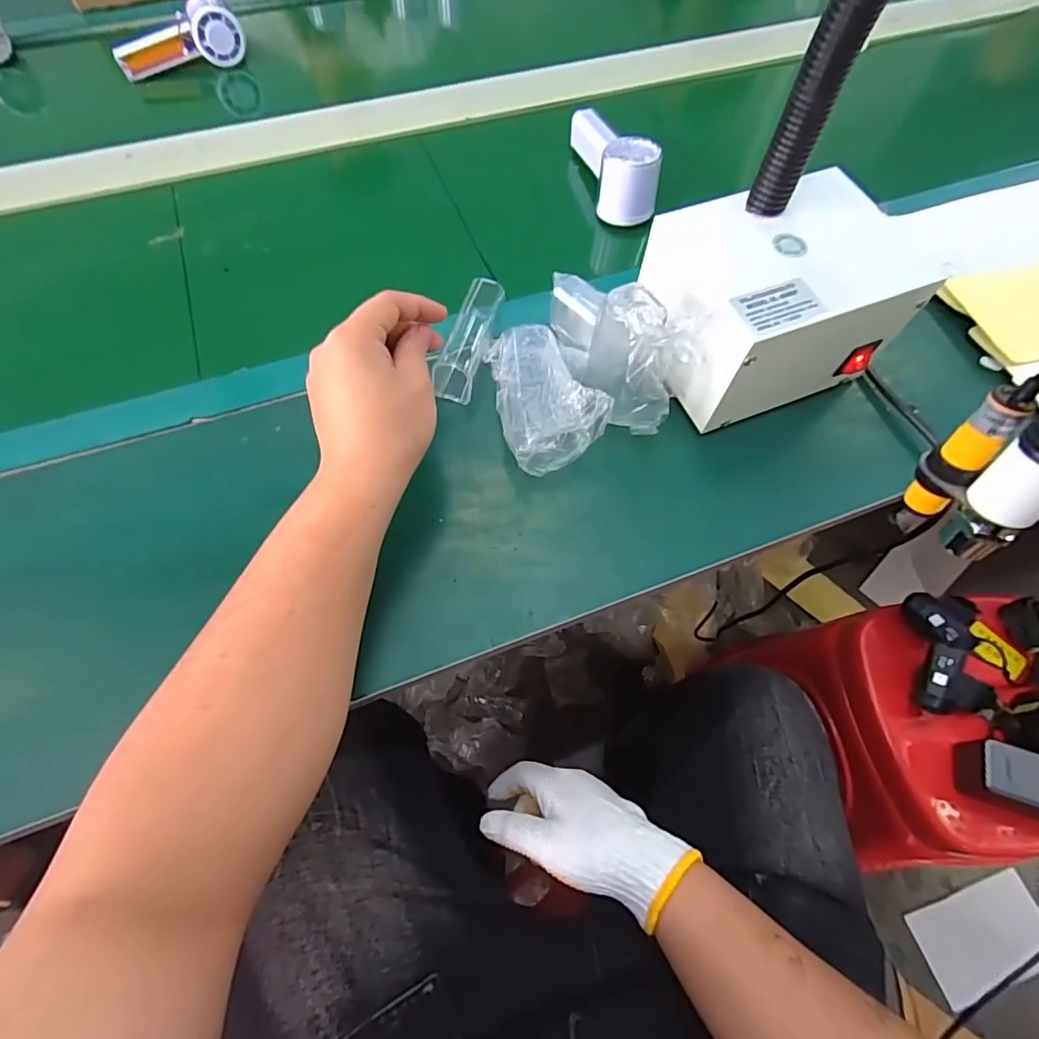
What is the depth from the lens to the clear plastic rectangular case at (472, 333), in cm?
43.7
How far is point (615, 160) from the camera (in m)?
0.501
